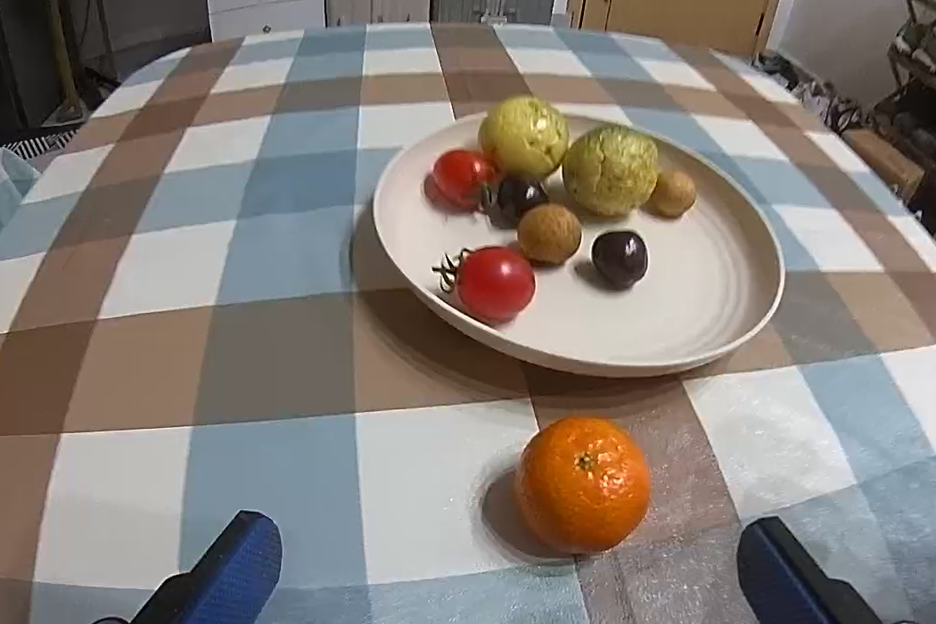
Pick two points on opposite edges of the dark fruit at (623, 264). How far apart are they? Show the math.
True size ≈ 3.0 cm
Endpoints: (608, 232), (633, 283)
Size in the image = √((633 - 608)² + (283 - 232)²) = 57 px
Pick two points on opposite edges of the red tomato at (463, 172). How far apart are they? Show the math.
True size ≈ 3.4 cm
Endpoints: (446, 201), (476, 152)
Size in the image = √((476 - 446)² + (201 - 152)²) = 57 px
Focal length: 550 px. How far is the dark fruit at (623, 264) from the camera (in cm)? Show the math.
Distance from the camera = focal length × true size / size in the image = 550 × 3.0 / 57 = 28.9 cm
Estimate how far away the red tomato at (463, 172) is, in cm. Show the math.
Distance from the camera = focal length × true size / size in the image = 550 × 3.4 / 57 = 32.8 cm
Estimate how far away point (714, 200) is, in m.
0.338
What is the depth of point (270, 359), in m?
0.241
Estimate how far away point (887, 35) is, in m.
1.574
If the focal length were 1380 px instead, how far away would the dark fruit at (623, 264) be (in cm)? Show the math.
Distance from the camera = focal length × true size / size in the image = 1380 × 3.0 / 57 = 72.6 cm
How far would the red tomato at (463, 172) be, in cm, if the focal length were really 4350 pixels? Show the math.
Distance from the camera = focal length × true size / size in the image = 4350 × 3.4 / 57 = 259.5 cm
